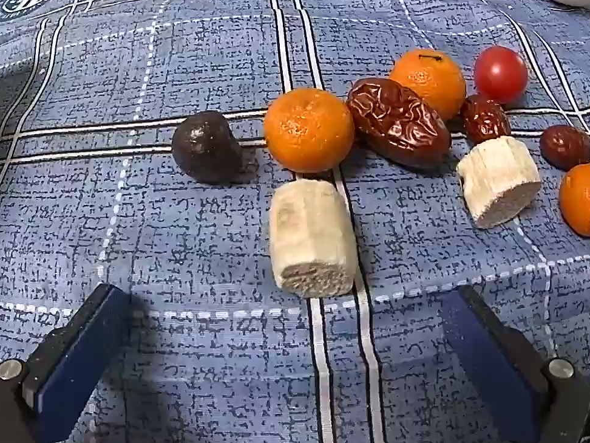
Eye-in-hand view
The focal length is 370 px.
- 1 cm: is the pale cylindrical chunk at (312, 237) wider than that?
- yes
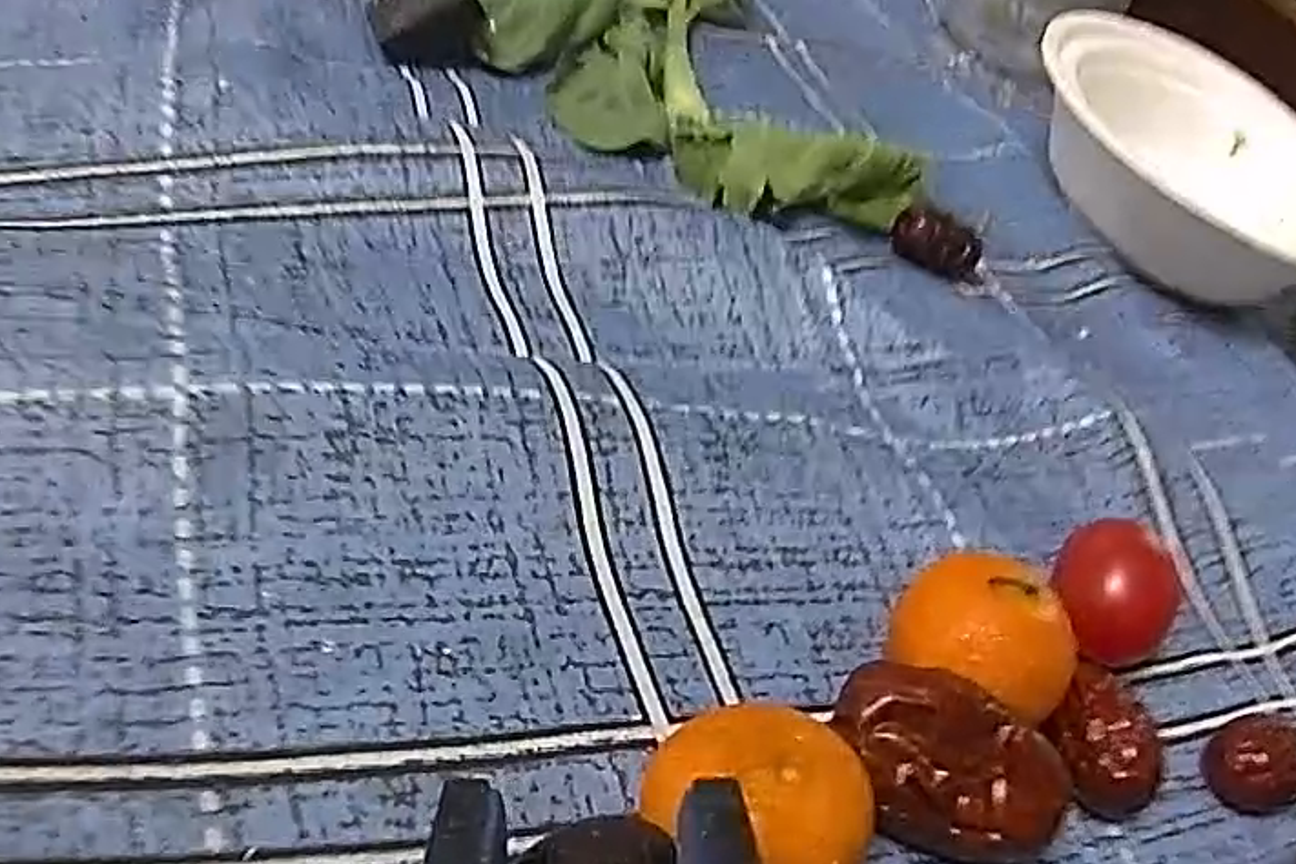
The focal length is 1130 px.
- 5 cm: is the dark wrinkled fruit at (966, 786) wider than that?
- no
